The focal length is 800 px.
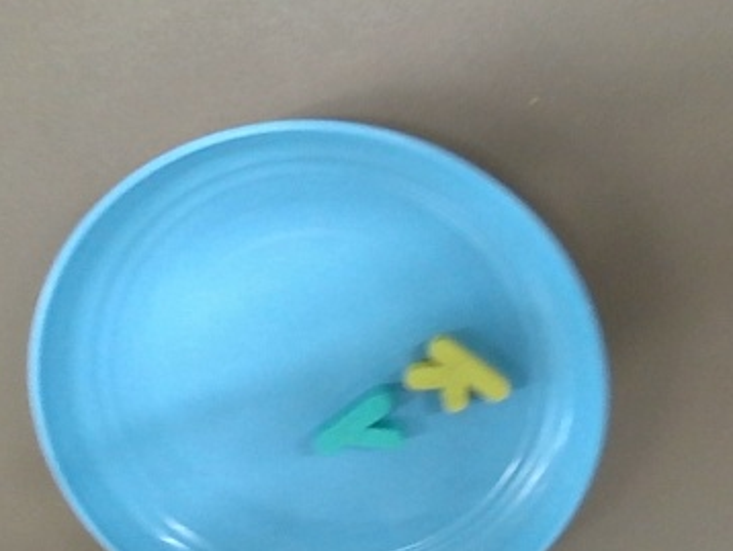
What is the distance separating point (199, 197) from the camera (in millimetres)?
264

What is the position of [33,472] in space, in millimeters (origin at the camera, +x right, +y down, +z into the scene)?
(-133, 78, 310)

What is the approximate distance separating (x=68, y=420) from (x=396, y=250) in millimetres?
132

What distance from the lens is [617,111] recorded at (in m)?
0.265

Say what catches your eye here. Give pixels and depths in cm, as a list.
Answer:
- blue plate [216, 306]: 28.1 cm

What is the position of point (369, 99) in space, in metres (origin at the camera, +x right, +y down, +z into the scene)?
(0.001, -0.058, 0.267)

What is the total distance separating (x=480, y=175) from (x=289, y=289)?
0.079 metres

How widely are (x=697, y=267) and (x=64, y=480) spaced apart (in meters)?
0.238

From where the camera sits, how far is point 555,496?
27.9cm

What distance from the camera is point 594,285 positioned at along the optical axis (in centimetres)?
28.2

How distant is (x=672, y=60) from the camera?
26.0cm

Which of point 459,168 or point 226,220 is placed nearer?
point 459,168

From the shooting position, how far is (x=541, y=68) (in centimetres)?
26.2

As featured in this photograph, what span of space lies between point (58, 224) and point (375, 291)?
0.115 m

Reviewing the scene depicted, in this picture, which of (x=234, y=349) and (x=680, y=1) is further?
(x=234, y=349)

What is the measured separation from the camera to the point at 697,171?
0.270 meters

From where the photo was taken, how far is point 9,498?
314 millimetres

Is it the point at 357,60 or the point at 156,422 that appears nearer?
the point at 357,60
